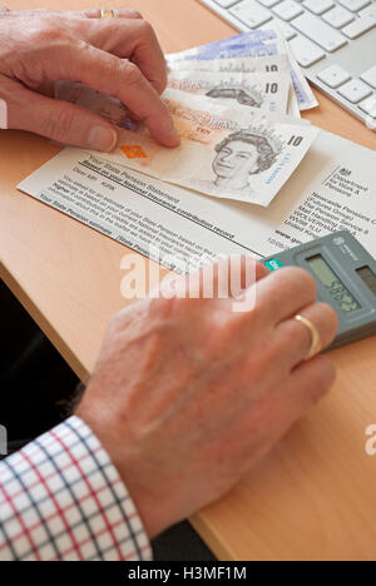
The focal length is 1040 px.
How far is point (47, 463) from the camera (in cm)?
45.5
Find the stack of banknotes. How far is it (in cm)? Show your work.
Position in the image: (222, 118)
Endpoints: (59, 98), (315, 105)
Size in pixels = √((315 - 59)² + (105 - 98)²) = 256 px
Physical size ≈ 14.3 cm
Distance from the camera = focal length · physical size / size in pixels = 1040 · 14.3 / 256 = 58.1 cm
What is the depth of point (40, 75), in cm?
57.6
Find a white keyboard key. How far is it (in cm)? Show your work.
Position in the image: (318, 31)
Endpoints: (296, 19), (342, 45)
Size in pixels = √((342 - 296)² + (45 - 19)²) = 53 px
Physical size ≈ 3.2 cm
Distance from the camera = focal length · physical size / size in pixels = 1040 · 3.2 / 53 = 62.8 cm
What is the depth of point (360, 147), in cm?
57.0
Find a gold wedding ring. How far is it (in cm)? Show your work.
Position in the image: (313, 337)
Endpoints: (302, 316), (316, 354)
Size in pixels = √((316 - 302)² + (354 - 316)²) = 40 px
Physical size ≈ 1.9 cm
Distance from the camera = focal length · physical size / size in pixels = 1040 · 1.9 / 40 = 49.4 cm
